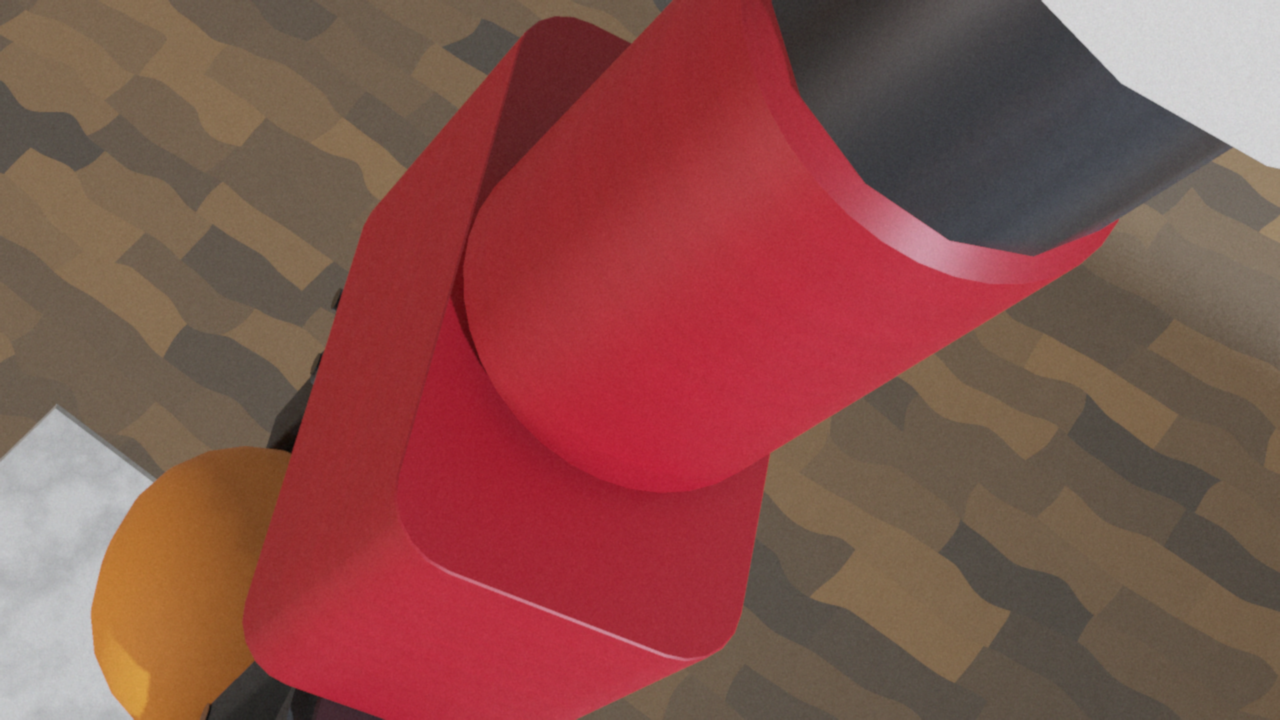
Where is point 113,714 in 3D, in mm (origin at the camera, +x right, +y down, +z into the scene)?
(-156, 105, 582)

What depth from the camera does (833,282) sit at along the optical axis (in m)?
0.205

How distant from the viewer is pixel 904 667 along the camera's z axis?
1.542 m

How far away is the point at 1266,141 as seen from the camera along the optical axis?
6.33 inches

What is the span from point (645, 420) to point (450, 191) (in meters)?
0.059

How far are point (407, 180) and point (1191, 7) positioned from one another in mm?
176

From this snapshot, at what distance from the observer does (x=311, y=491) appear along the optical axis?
0.935 ft

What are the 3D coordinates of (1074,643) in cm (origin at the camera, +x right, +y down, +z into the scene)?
(34.4, 22.4, 155.3)

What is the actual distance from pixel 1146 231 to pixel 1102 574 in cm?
33.8

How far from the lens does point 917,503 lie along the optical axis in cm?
161.2

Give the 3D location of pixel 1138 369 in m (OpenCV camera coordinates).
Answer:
(0.425, 0.008, 1.675)

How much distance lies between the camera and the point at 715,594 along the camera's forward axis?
0.857ft

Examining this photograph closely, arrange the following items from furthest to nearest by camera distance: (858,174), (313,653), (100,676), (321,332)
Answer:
(321,332) → (100,676) → (313,653) → (858,174)

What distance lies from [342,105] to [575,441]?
5.233 feet

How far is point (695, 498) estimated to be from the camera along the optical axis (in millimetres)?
265

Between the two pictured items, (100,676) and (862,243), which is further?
(100,676)

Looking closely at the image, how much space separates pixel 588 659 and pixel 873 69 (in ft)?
0.343

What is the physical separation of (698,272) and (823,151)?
25mm

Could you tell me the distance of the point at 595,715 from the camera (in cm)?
152.1

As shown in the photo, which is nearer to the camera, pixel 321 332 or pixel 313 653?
pixel 313 653

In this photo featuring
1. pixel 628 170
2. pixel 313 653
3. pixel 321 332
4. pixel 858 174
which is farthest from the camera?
pixel 321 332

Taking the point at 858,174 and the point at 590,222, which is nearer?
the point at 858,174

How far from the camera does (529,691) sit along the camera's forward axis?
27.6cm
